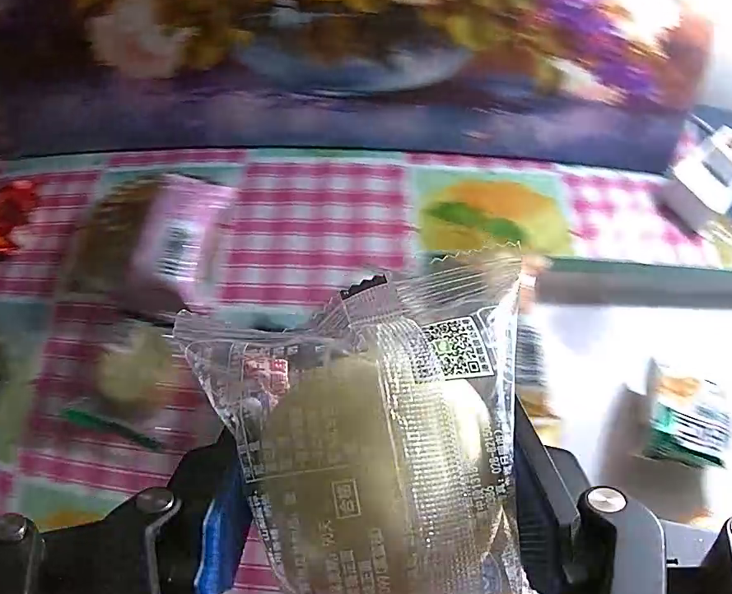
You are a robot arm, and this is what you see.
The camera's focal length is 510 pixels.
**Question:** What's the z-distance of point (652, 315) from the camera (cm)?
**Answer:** 30.4 cm from the camera.

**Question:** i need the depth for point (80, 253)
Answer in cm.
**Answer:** It's roughly 32.6 cm from the lens.

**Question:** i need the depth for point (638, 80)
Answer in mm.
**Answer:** 319 mm or so.

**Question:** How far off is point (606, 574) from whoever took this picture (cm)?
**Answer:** 5.9 cm.

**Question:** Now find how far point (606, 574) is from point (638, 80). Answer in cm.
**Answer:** Estimated: 37.3 cm.

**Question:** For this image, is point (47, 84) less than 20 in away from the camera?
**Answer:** yes

